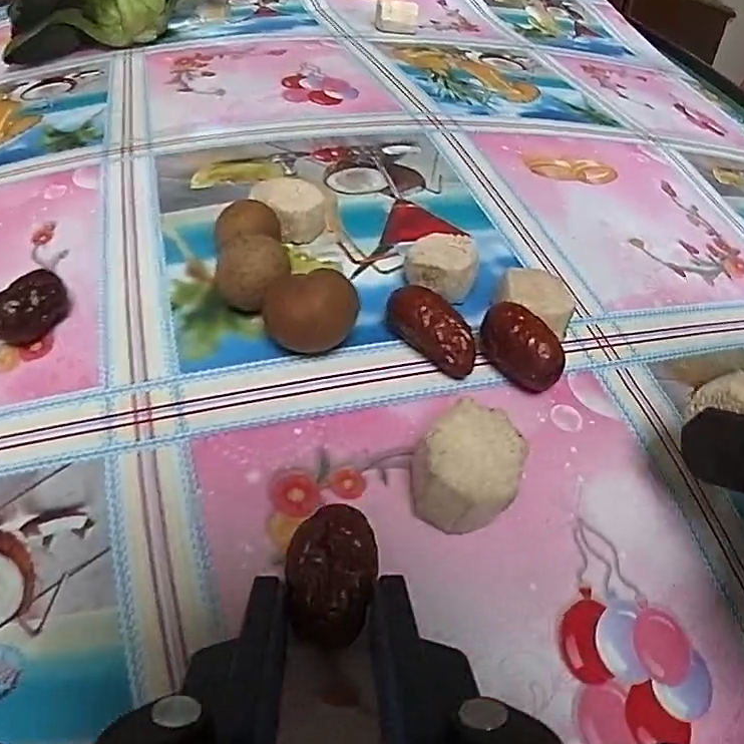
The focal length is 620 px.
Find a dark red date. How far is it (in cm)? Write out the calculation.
Location: (331, 575)
Edge pixels: (331, 503), (331, 652)
Apparent size = 652 - 503 = 149 px
Physical size ≈ 3.1 cm
Distance from the camera = focal length * physical size / apparent size = 620 * 3.1 / 149 = 12.9 cm
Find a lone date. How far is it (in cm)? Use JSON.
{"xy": [30, 306], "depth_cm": 16.3}
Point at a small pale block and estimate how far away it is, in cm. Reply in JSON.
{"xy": [396, 15], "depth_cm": 34.9}
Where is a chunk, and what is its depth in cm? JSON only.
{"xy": [737, 396], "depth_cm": 12.7}
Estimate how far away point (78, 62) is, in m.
0.311
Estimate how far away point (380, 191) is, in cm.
22.6
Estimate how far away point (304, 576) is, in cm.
12.0
